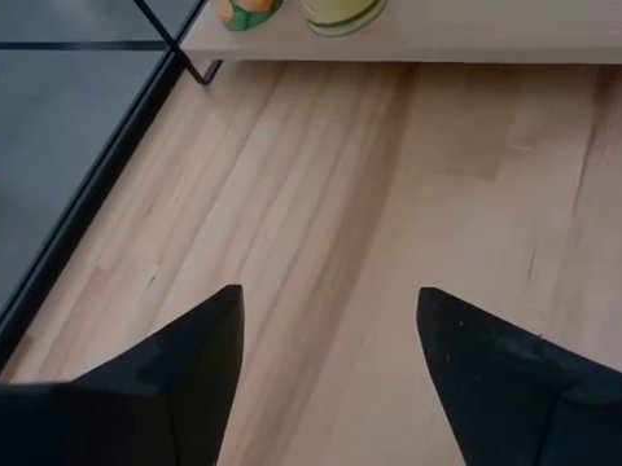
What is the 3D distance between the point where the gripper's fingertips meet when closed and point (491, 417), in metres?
0.04

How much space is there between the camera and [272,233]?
1.055 ft

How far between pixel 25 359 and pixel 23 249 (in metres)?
1.76

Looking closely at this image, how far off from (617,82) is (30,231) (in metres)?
2.14

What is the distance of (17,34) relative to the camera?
2.88 m

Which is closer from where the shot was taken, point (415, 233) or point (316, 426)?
point (316, 426)

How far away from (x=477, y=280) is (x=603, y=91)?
155 millimetres

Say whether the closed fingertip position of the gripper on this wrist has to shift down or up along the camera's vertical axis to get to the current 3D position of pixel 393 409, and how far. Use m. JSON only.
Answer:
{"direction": "down", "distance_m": 0.081}

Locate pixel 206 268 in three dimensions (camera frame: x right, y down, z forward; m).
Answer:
(-0.082, 0.028, 0.329)

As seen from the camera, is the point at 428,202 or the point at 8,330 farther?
the point at 8,330

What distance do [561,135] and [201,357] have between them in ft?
0.95

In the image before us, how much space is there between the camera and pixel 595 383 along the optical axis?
0.06 meters

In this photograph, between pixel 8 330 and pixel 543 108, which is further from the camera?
pixel 8 330

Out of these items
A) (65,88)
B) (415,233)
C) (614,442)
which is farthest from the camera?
(65,88)

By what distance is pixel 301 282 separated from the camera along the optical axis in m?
0.29

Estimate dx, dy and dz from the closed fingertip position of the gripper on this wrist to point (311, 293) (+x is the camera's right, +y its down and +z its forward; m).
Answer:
(-0.007, 0.021, 0.179)

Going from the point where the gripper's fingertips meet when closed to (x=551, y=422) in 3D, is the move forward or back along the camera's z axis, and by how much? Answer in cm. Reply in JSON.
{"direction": "back", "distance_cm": 4.9}

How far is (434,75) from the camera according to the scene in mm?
335

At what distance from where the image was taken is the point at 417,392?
23.8cm

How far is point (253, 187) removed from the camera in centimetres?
34.9

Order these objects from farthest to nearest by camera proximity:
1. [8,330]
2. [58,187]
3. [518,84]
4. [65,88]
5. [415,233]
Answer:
1. [65,88]
2. [58,187]
3. [8,330]
4. [518,84]
5. [415,233]

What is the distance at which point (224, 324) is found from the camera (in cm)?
8.3

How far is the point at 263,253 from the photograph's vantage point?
31.7 centimetres

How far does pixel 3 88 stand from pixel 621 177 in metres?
3.26

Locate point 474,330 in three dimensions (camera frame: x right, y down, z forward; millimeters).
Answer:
(31, 19, 80)

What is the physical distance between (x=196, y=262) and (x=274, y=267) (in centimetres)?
7.1

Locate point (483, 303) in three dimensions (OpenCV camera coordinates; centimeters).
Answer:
(10.1, 4.2, 24.7)
